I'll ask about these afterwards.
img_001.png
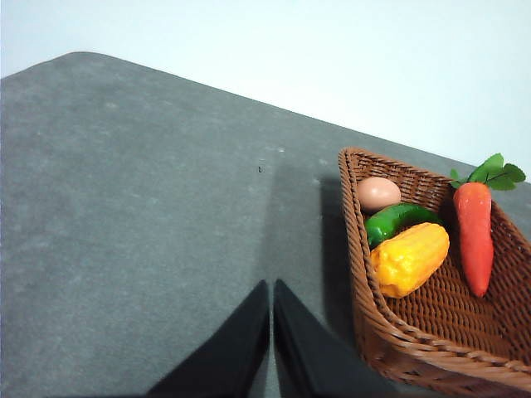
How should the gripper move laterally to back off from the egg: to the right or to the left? left
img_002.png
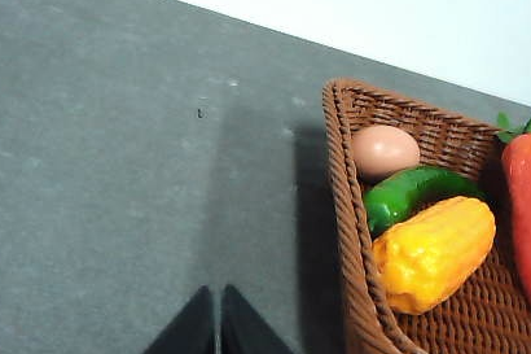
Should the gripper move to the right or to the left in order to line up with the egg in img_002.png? right
